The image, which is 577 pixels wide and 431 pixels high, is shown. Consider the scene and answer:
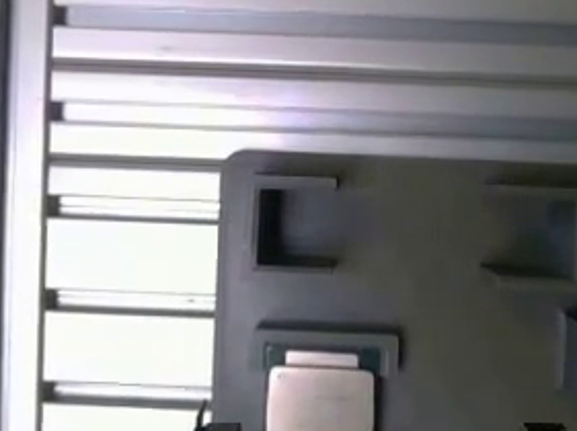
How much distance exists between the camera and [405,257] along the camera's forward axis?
33.1cm

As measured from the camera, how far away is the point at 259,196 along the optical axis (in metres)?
0.298

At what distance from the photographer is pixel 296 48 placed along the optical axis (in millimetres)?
335

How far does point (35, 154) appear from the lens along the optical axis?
0.342 metres

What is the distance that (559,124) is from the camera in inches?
13.05

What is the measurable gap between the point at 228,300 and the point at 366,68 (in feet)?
0.364

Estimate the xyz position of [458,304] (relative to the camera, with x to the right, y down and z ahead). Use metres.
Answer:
(0.070, 0.036, 0.330)

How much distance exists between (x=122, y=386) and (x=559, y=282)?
18.5 cm

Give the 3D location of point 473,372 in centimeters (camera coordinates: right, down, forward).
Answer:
(7.6, 6.4, 33.2)

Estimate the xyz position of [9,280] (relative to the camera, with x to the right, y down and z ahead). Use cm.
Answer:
(-11.9, 2.7, 35.0)

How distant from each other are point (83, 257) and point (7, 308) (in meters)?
0.041

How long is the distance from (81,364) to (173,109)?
0.115 m

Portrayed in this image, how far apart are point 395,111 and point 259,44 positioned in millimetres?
63

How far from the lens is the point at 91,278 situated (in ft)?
1.133

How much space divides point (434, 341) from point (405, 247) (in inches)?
1.60

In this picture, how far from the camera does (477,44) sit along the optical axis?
1.087 ft

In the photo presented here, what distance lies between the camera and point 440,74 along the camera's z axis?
333mm

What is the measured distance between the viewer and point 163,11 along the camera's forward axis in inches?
13.29
